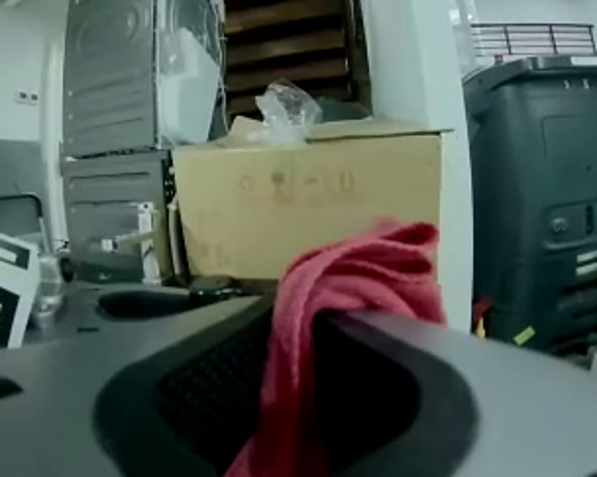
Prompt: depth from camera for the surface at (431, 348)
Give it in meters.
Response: 0.073 m

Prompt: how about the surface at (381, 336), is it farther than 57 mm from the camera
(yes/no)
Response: yes

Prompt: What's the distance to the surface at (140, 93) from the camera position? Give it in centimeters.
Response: 82.0 cm

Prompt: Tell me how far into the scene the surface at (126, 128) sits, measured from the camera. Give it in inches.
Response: 33.9 in

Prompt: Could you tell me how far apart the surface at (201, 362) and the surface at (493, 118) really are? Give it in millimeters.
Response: 969 mm

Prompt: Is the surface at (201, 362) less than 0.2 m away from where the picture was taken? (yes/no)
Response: yes

